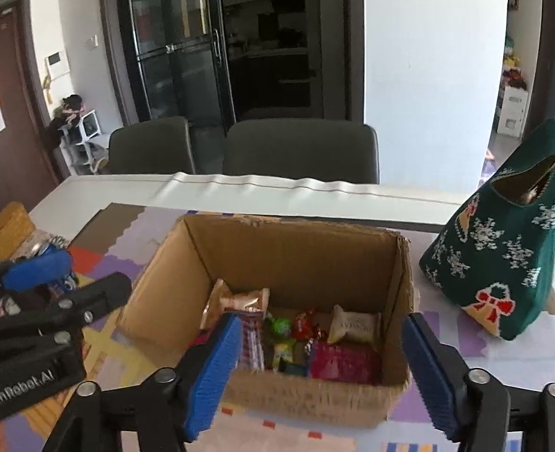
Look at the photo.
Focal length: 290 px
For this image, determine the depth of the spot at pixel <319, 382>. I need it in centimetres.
15.7 centimetres
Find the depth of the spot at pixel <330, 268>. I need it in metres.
0.298 metres
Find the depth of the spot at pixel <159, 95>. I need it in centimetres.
167.1 centimetres
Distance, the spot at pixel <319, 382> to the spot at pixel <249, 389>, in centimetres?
7.6 centimetres
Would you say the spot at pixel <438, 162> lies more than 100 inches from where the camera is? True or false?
False
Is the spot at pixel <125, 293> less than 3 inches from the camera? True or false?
False
